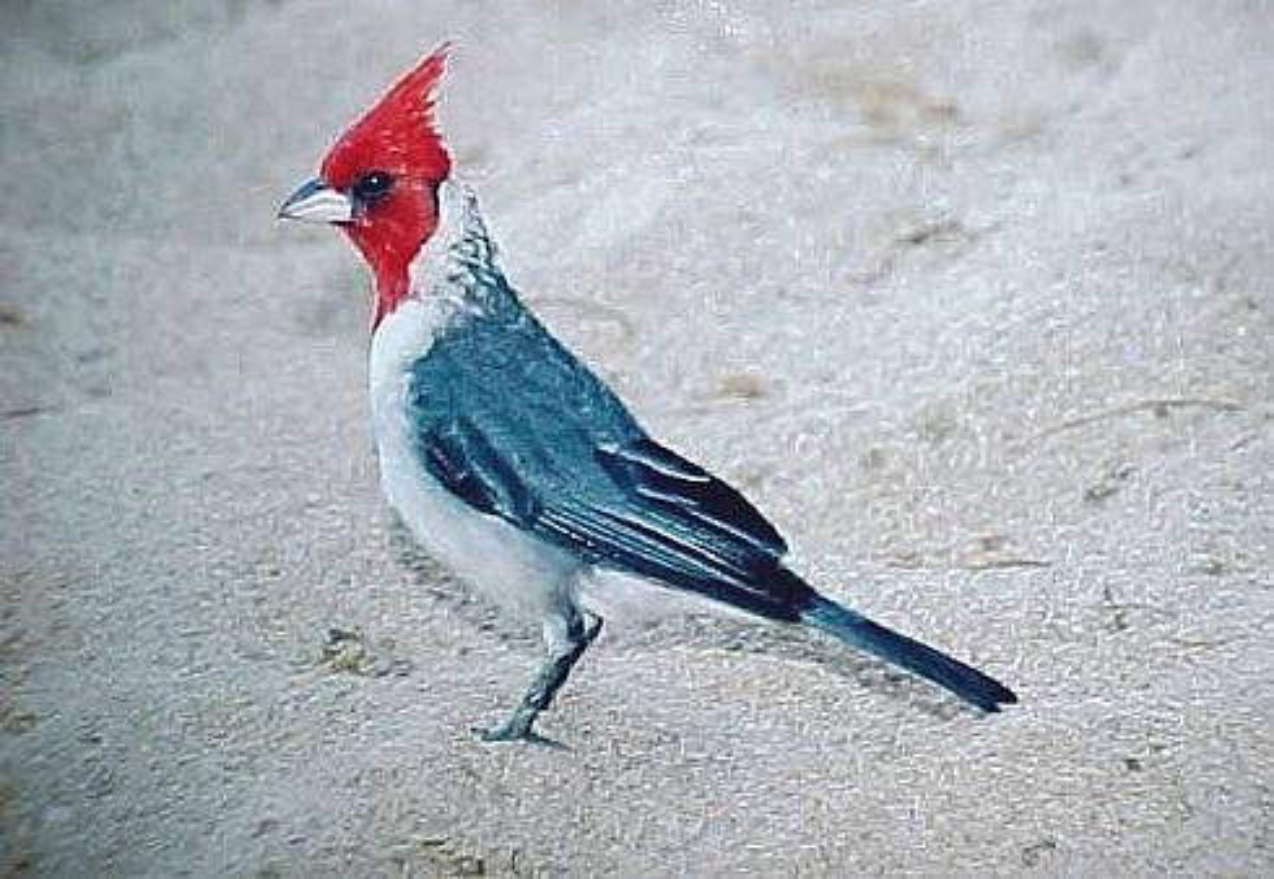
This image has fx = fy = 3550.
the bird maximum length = 17cm
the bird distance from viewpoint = 71cm
